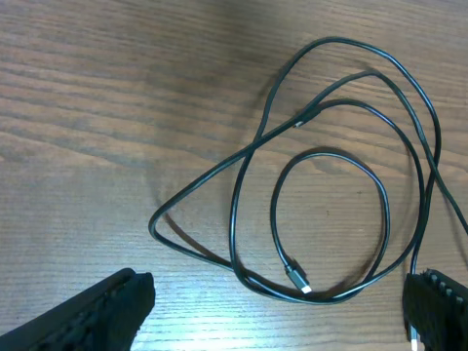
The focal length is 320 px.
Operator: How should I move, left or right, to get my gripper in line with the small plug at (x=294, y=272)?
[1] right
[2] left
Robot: 1
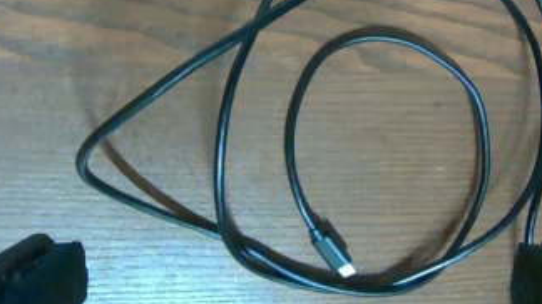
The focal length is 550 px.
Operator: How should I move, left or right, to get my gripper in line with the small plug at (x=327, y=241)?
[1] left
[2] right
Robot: 2
